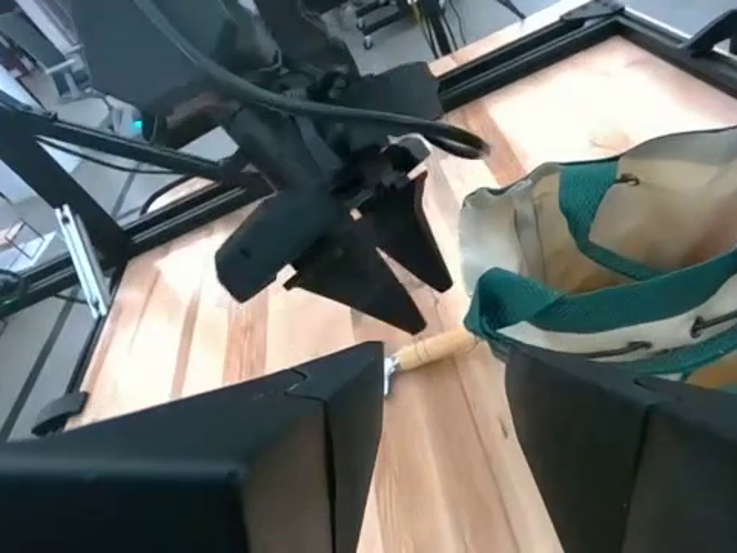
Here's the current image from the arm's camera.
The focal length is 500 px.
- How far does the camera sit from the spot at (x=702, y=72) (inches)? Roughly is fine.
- Approx. 18 in.
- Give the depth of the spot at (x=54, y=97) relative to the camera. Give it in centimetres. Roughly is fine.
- Approx. 405 cm.
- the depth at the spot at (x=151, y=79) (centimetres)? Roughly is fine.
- Approx. 22 cm.
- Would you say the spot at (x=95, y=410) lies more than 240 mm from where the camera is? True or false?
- True.
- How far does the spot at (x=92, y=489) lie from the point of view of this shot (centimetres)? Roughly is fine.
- Approx. 4 cm.
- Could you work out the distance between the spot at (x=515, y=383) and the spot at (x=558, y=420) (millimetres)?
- Approx. 19 mm.
